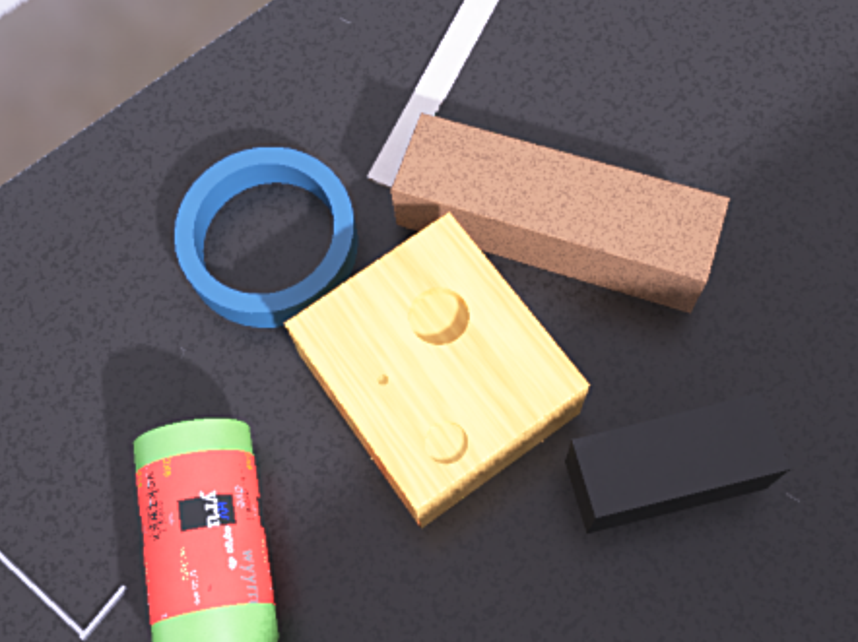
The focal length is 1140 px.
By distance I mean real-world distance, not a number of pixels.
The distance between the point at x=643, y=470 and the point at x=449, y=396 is 9.3 centimeters.
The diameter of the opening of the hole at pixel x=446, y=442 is 2.0 centimeters.
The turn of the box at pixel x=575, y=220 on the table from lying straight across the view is 19°.
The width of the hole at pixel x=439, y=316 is 2.9 centimeters.
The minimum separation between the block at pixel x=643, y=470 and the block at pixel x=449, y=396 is 1.5 centimeters.
